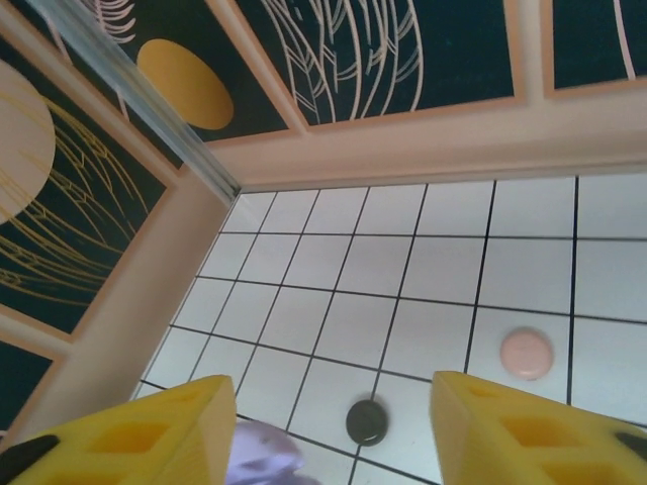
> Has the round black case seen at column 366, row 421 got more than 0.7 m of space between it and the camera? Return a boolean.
false
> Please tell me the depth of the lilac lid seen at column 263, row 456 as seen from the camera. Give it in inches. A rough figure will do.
5 in
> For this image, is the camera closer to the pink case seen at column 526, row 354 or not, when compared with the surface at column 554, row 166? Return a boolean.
true
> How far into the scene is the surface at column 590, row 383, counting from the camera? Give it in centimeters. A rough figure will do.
39 cm
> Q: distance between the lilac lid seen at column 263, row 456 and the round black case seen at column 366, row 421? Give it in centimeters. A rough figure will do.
34 cm
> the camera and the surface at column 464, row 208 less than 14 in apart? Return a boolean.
false
